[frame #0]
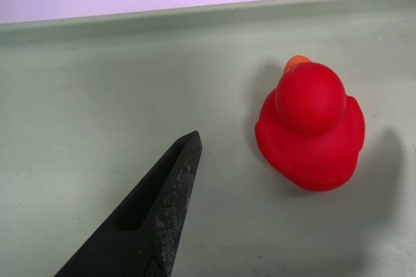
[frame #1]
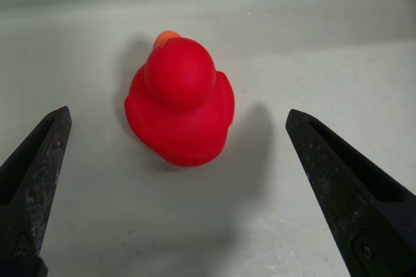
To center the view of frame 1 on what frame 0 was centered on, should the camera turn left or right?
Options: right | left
left
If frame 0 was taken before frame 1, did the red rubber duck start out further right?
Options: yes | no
yes
